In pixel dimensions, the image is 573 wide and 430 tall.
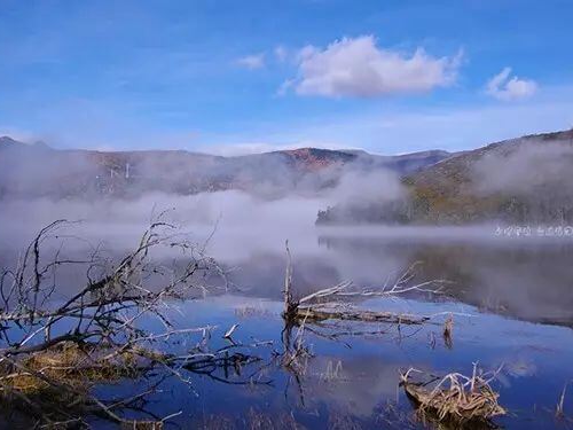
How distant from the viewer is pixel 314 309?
2778cm

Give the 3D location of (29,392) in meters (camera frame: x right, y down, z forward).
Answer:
(-5.87, 4.06, 14.28)

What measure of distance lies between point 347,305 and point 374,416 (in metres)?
12.8

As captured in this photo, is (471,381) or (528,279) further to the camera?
(528,279)

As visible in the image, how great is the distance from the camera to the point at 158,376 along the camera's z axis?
17196mm

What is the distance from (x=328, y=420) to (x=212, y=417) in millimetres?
2580

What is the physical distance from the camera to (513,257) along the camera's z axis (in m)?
73.0

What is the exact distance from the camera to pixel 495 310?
32.6 metres

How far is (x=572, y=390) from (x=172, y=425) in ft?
34.6

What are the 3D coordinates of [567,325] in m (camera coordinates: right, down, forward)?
(12.60, 4.93, 28.28)

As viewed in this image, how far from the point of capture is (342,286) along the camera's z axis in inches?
1049

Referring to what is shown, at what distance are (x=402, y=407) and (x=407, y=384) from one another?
96 cm

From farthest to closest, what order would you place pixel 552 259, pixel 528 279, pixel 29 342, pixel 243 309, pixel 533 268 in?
pixel 552 259 > pixel 533 268 > pixel 528 279 > pixel 243 309 > pixel 29 342

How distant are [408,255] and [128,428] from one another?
6355cm

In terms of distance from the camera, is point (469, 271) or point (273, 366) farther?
point (469, 271)

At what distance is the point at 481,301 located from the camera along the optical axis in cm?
3562

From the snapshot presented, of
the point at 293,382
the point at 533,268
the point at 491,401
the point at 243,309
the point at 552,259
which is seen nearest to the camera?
the point at 491,401

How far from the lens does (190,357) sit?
17.2 metres

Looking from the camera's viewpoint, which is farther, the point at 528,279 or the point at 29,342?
the point at 528,279

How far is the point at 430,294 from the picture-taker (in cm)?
3860

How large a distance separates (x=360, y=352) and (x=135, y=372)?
26.0ft

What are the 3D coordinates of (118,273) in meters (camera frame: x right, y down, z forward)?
(-3.61, 1.26, 13.47)

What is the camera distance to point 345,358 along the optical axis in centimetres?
2038
